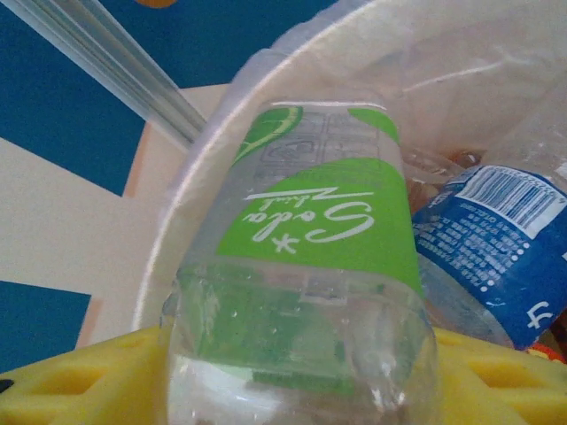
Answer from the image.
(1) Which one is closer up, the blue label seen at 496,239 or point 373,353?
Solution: point 373,353
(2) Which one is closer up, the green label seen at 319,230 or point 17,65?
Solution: the green label seen at 319,230
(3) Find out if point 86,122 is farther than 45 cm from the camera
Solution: no
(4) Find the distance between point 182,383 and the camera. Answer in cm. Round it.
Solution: 6 cm
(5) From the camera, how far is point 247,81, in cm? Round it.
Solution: 14 cm
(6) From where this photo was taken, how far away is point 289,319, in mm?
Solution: 65 mm
